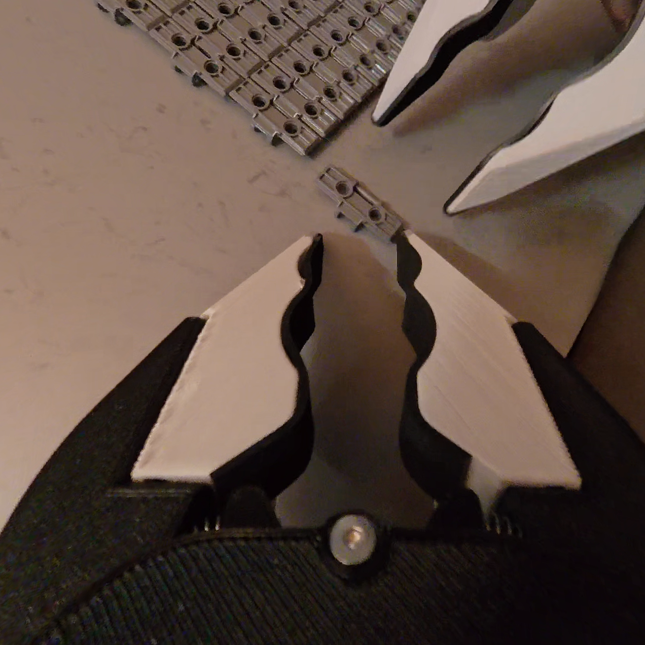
Comparing pixel column 102, row 293 with pixel column 565, row 427, the object at greater depth is pixel column 102, row 293.
The distance between the lens and pixel column 368, row 3 is 17.0cm.
Pixel column 150, row 61 lies at roughly 15.8cm from the camera.
Pixel column 444, row 491 lies at a distance from pixel column 565, row 427 of about 2.4cm.
A straight line from pixel column 102, row 293 to pixel column 368, row 3 would be 16.6cm long.
